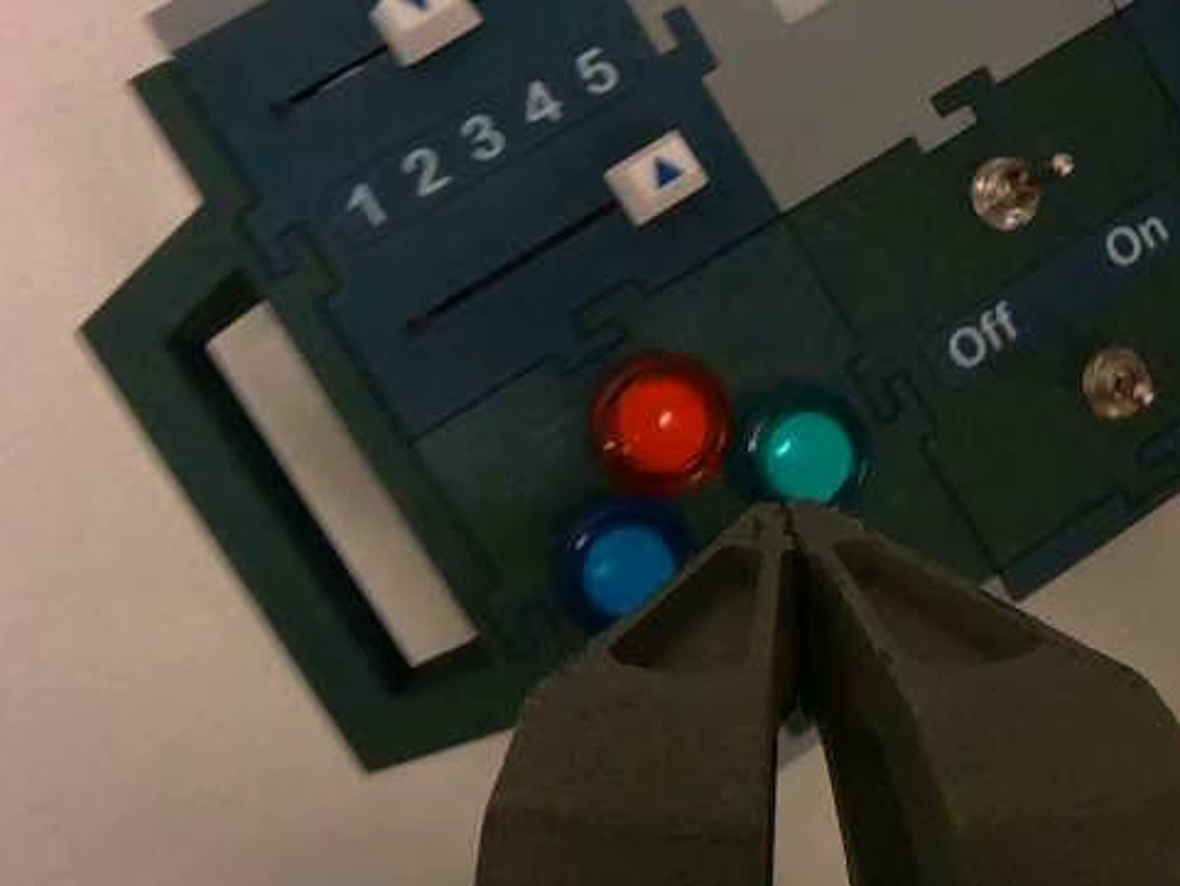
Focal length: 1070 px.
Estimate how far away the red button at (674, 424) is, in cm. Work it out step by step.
Actual span ≈ 3.1 cm
Edges: (592, 424), (729, 424)
Span in pixels = 729 - 592 = 137 px
Distance from the camera = focal length * actual span / span in pixels = 1070 * 3.1 / 137 = 24.2 cm
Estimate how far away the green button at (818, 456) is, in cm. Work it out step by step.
Actual span ≈ 2.3 cm
Edges: (756, 456), (857, 456)
Span in pixels = 857 - 756 = 101 px
Distance from the camera = focal length * actual span / span in pixels = 1070 * 2.3 / 101 = 24.4 cm
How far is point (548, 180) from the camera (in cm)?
24.3
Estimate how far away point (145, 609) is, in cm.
29.0
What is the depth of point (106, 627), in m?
0.288
